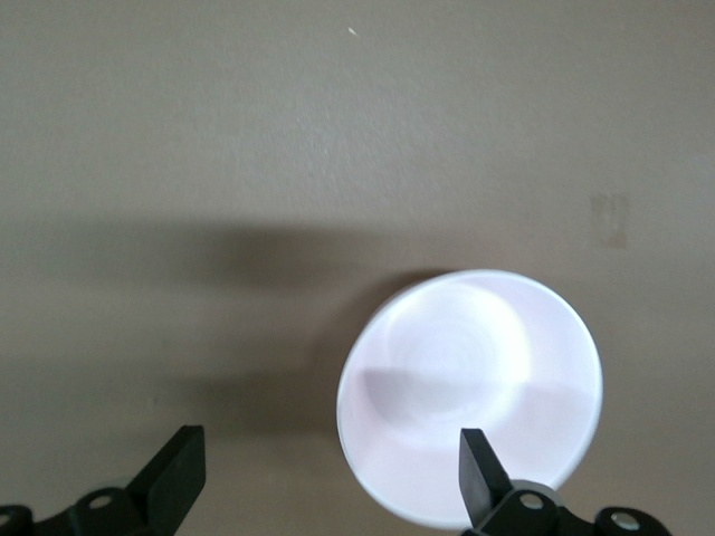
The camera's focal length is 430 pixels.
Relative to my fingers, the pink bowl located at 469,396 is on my right.
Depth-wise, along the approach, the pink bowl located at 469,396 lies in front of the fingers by 4.3 centimeters.
